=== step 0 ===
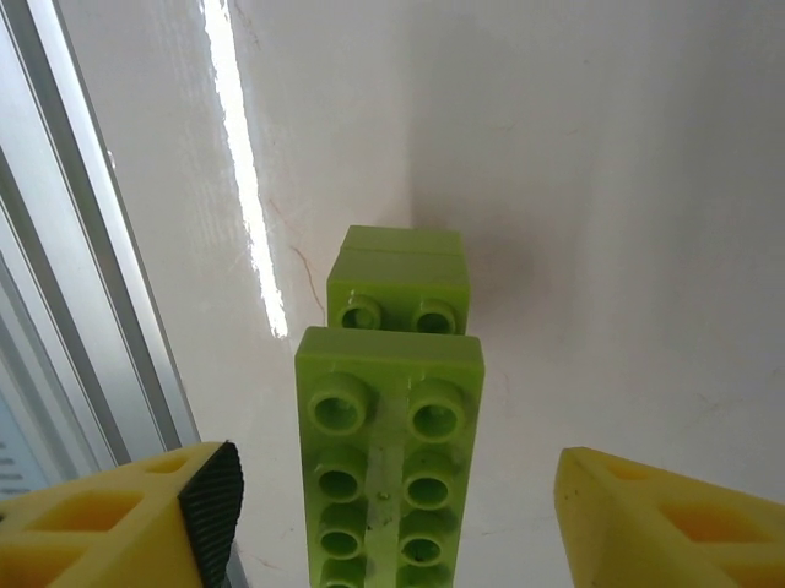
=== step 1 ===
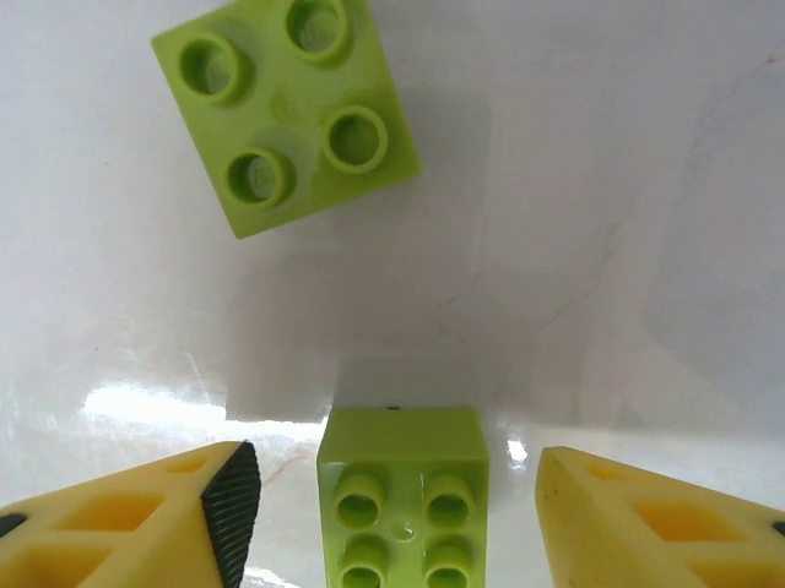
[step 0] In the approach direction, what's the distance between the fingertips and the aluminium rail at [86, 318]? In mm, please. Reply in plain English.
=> 110 millimetres ahead.
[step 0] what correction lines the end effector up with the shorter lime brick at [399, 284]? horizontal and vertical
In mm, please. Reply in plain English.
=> Go 0 millimetres to the right and 27 millimetres up.
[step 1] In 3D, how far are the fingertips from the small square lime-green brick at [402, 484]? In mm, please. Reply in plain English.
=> Around 7 millimetres to the small square lime-green brick at [402, 484].
